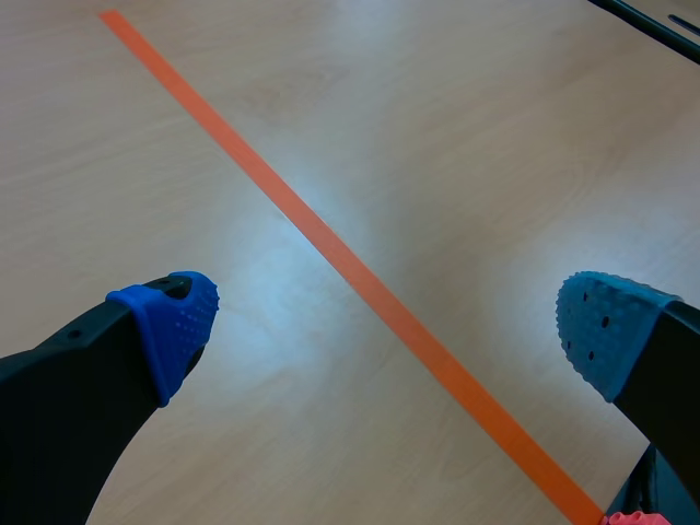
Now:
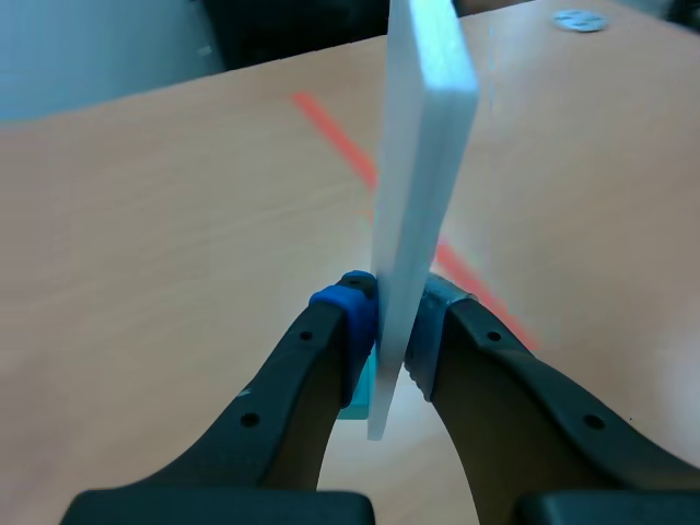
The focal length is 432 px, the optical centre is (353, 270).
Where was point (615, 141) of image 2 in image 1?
[425, 63]
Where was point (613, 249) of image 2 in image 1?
[423, 171]
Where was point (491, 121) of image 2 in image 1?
[303, 46]
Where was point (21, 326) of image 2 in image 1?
out of view
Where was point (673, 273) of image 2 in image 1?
[475, 189]
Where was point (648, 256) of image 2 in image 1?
[454, 175]
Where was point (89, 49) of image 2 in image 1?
out of view
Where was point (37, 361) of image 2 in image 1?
out of view
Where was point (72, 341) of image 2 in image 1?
out of view
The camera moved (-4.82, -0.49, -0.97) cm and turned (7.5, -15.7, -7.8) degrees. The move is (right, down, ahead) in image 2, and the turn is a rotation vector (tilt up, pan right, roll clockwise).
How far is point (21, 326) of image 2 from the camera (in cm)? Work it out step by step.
Same point in image 1: out of view, so can't triangulate
Estimated depth ≈ 30.8 cm
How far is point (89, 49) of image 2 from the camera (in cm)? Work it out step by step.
Same point in image 1: out of view, so can't triangulate
Estimated depth ≈ 71.5 cm
